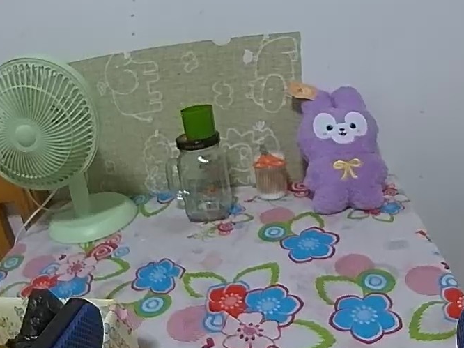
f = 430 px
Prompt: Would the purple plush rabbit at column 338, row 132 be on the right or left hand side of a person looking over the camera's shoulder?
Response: Right

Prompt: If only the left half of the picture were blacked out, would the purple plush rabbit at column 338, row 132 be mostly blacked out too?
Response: No

